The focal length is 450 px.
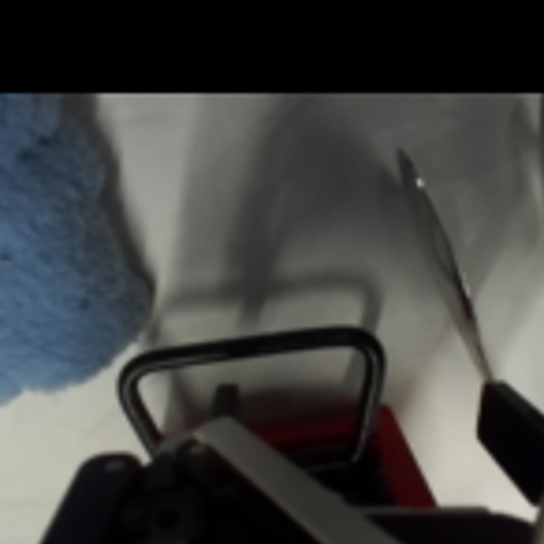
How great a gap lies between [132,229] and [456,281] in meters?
0.13

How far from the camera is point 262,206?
0.18 m

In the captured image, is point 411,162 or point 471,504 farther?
point 471,504

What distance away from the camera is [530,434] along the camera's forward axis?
0.376 ft

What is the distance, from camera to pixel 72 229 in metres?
0.14

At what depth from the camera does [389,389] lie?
0.703ft

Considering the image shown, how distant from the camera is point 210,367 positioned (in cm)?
20.4

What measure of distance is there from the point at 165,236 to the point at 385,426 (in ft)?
0.41

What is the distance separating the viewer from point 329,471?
0.18 meters

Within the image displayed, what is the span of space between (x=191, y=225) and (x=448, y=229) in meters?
0.10

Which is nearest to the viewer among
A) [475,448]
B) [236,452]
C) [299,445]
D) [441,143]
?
[236,452]

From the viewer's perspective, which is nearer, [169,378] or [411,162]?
[411,162]

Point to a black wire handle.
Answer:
(251, 348)

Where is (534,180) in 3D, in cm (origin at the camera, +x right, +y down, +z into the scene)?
(10.1, -3.5, 18.0)

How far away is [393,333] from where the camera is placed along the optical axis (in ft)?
0.66

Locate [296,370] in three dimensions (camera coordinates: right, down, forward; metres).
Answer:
(0.011, 0.046, 0.207)

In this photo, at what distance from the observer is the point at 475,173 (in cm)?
17.8

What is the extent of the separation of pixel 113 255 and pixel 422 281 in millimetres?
125
